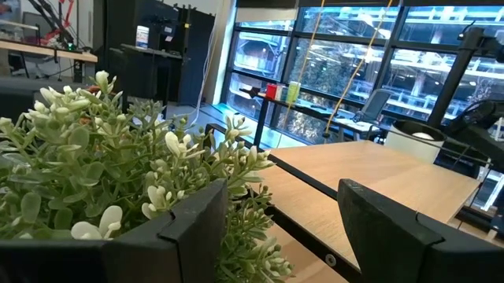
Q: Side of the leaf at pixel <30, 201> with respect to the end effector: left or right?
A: left
